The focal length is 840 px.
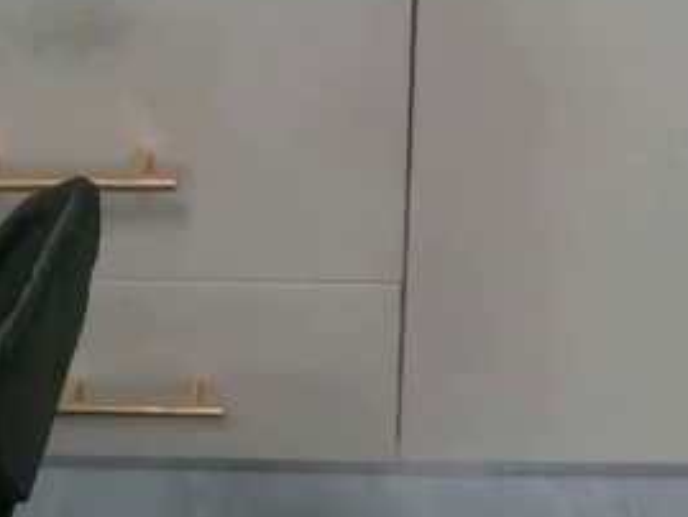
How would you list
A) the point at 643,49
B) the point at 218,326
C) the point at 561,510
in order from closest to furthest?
the point at 643,49 → the point at 218,326 → the point at 561,510

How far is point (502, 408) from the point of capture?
2.233ft

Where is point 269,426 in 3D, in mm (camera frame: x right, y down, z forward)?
(-63, 141, 710)

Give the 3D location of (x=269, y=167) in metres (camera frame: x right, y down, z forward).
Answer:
(-0.044, -0.053, 0.488)

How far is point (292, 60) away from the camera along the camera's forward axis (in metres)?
0.43

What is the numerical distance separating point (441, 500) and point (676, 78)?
508mm

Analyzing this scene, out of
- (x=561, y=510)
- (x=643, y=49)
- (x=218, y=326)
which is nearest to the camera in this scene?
(x=643, y=49)

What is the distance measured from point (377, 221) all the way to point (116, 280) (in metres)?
0.19

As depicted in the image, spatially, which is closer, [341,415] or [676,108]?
[676,108]

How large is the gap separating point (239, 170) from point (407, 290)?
0.496ft

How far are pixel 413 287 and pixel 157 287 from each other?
0.17 m

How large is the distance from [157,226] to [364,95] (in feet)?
0.55

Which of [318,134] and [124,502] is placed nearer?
[318,134]

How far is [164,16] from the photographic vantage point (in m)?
0.41

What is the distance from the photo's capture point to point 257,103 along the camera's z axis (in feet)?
1.49

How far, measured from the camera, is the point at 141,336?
0.62m

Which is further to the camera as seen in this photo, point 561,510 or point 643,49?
point 561,510

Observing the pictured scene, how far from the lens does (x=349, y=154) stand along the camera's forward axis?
0.48 meters

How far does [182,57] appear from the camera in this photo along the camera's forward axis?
1.420 ft

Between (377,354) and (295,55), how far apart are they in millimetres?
270

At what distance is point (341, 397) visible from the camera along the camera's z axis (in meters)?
0.67

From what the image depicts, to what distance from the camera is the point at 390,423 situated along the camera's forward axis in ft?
2.30

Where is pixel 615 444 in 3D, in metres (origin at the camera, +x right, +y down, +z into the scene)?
(0.234, 0.160, 0.724)
